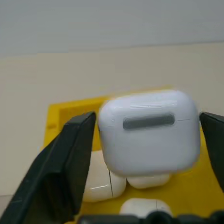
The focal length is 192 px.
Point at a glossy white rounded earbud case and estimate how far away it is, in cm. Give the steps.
Position in the image: (149, 137)
Edges: (102, 145), (200, 132)
Apparent size = sqrt((200 - 102)^2 + (145 - 132)^2) = 99 px
Actual size ≈ 4.8 cm
Depth = focal length * actual size / apparent size = 192 * 4.8 / 99 = 9.3 cm
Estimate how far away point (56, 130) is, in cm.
14.8
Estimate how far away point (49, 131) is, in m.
0.146
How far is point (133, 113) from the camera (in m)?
0.087
